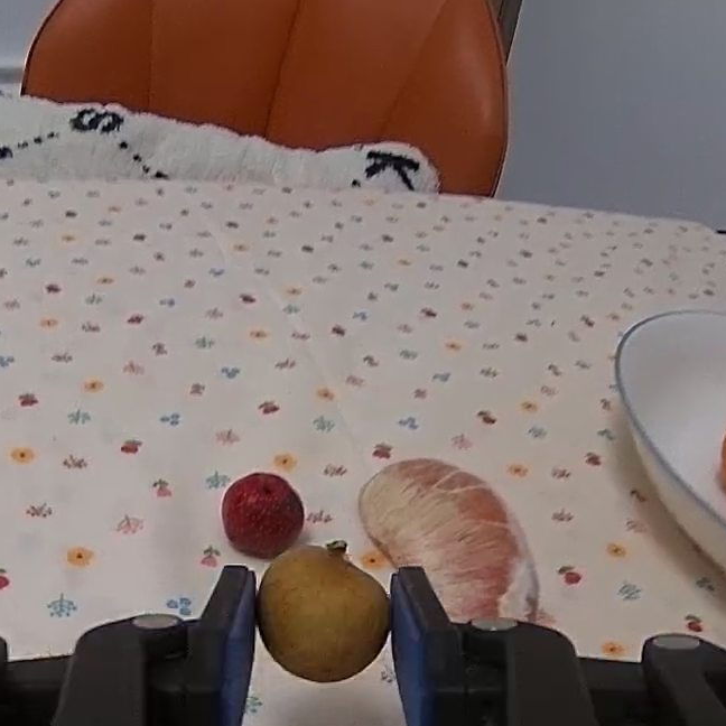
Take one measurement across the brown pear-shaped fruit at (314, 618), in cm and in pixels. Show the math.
Actual size: about 2.1 cm
Edge pixels: (272, 655), (367, 573)
Size in pixels = sqrt((367 - 272)^2 + (655 - 573)^2) = 125 px
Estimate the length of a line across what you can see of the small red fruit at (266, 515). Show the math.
Actual size: about 2.4 cm
Edge pixels: (222, 515), (304, 515)
Size in pixels = 304 - 222 = 82 px
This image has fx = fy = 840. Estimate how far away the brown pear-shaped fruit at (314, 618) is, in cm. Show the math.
Depth = focal length * actual size / size in pixels = 840 * 2.1 / 125 = 14.1 cm
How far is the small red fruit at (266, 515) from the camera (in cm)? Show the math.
Depth = focal length * actual size / size in pixels = 840 * 2.4 / 82 = 24.6 cm
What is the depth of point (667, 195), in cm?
131.7
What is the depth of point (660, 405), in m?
0.326
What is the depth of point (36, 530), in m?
0.236
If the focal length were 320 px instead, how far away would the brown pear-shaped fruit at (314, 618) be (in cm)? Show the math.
Depth = focal length * actual size / size in pixels = 320 * 2.1 / 125 = 5.4 cm
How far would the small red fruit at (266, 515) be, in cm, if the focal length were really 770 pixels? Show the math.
Depth = focal length * actual size / size in pixels = 770 * 2.4 / 82 = 22.5 cm
